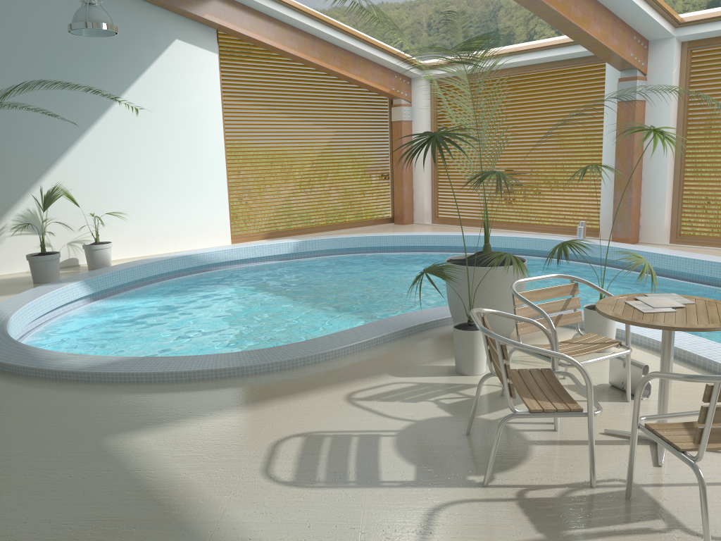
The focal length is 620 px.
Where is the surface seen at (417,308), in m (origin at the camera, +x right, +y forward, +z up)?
(0.67, 7.30, -0.44)

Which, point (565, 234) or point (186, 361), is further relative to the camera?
point (565, 234)

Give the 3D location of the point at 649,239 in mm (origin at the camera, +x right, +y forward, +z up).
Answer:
(4524, 9774, 490)

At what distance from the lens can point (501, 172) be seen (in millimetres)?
4094

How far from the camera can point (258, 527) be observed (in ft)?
8.62

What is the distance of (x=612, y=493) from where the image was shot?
2800mm

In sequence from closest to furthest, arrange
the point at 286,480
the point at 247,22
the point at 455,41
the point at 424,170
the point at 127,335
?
the point at 286,480 → the point at 127,335 → the point at 247,22 → the point at 424,170 → the point at 455,41

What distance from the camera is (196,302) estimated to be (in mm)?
7953

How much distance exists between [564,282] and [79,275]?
6.44 meters

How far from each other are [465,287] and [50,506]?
126 inches

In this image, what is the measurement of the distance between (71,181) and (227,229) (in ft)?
8.82

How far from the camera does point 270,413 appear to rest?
3.79m

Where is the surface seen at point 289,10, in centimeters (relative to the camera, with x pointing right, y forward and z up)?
(-120, 1061, 442)

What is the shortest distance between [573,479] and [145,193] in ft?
28.4

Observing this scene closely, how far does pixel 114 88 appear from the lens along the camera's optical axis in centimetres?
951

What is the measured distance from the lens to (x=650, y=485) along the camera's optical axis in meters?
2.85

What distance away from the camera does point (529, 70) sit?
441 inches

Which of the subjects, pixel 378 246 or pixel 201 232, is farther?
pixel 378 246

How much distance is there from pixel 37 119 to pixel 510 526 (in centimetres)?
878

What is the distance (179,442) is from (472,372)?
6.52 ft

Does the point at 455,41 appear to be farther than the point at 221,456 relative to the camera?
Yes

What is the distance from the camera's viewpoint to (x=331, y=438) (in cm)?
343

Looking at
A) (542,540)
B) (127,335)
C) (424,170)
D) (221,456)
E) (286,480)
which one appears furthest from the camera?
(424,170)
